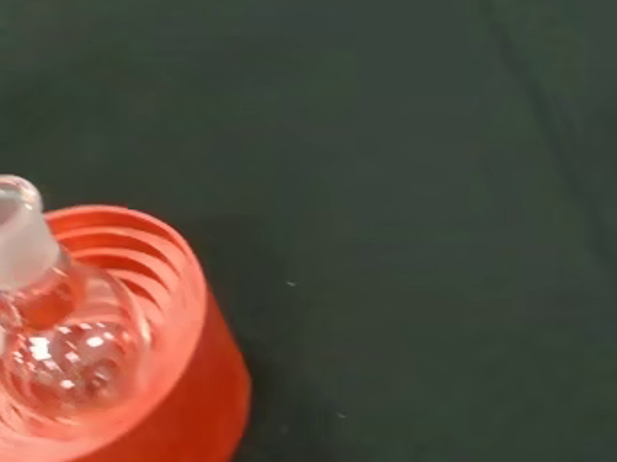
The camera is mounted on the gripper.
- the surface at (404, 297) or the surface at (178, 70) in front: the surface at (404, 297)
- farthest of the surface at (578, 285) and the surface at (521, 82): the surface at (521, 82)
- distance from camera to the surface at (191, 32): 47.3 cm
